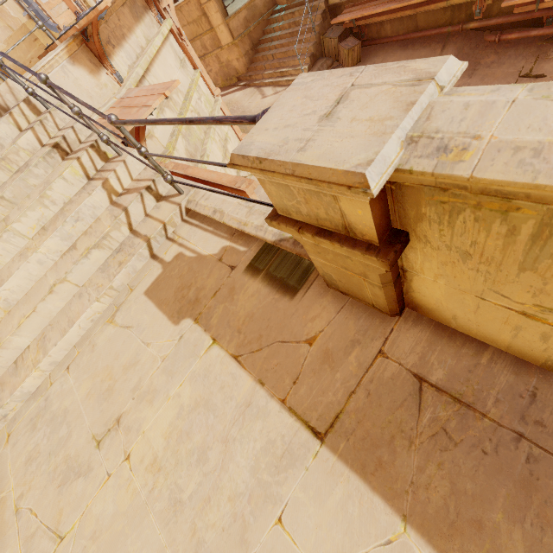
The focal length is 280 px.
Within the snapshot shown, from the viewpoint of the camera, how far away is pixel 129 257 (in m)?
3.08

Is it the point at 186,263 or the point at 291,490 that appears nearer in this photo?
the point at 291,490

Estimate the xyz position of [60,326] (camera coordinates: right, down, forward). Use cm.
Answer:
(-232, 53, 298)

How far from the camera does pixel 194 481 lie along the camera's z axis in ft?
5.53

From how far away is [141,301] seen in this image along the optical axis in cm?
282

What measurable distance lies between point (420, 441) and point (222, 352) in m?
1.34

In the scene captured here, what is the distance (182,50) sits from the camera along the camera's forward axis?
834 centimetres

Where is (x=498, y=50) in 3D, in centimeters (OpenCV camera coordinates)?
(618, -627, 768)

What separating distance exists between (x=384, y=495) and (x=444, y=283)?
1014 millimetres

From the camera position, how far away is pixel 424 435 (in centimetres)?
133

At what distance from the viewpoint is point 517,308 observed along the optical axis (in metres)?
1.03

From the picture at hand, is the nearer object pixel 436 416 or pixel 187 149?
pixel 436 416

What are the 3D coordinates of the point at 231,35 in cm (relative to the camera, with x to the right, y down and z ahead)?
(-186, -988, 1135)

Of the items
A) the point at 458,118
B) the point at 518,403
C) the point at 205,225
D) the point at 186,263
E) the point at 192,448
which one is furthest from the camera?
the point at 205,225

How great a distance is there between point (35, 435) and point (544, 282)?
370cm

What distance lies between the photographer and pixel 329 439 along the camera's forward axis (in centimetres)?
149

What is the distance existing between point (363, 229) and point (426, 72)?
51 centimetres

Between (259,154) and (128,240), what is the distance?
283 cm

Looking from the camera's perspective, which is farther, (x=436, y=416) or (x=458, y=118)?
(x=436, y=416)

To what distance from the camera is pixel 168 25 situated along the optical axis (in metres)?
7.16

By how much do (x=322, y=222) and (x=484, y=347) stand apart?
1.06 meters

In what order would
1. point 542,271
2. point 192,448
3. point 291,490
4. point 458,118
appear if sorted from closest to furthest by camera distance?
1. point 458,118
2. point 542,271
3. point 291,490
4. point 192,448

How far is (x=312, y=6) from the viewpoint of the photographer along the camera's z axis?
945cm
